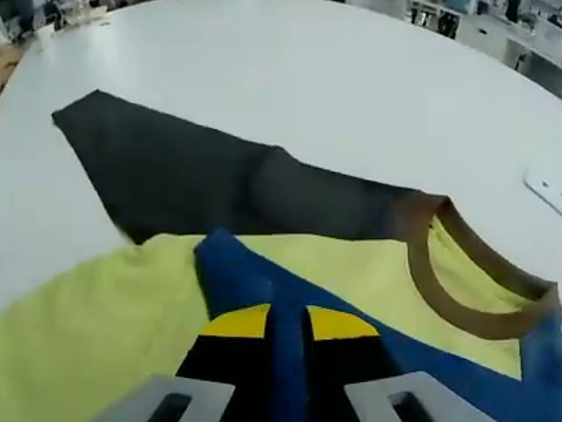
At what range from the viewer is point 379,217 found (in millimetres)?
205

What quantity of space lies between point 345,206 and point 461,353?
0.134 m

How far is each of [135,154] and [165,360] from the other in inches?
7.76

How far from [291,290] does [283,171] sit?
10.9cm

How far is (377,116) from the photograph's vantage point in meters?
0.312

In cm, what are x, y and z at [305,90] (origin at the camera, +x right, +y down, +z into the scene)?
(3.1, -15.4, 34.9)

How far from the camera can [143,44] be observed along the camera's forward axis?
0.510 meters

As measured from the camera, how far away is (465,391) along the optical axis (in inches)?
4.71

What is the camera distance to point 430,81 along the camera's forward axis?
0.401 metres

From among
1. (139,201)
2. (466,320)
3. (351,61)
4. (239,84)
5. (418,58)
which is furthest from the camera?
(418,58)

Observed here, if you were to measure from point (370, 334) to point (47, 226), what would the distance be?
258 mm

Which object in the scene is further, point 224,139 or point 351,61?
point 351,61

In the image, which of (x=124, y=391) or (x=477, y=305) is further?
(x=477, y=305)

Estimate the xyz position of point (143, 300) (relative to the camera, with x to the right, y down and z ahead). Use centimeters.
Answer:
(-8.4, 5.6, 15.9)

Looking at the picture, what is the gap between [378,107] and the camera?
325 mm

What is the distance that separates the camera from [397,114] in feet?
1.040

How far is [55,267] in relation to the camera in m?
0.171

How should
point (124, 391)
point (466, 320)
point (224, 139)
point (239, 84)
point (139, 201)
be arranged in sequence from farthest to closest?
point (239, 84) > point (224, 139) > point (139, 201) > point (466, 320) > point (124, 391)

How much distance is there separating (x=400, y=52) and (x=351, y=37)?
11.7cm

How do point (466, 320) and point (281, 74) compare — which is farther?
point (281, 74)

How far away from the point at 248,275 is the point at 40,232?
192 millimetres

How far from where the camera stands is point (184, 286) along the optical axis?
6.52 inches

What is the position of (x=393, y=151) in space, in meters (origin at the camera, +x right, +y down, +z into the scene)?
(0.112, -0.057, 0.269)
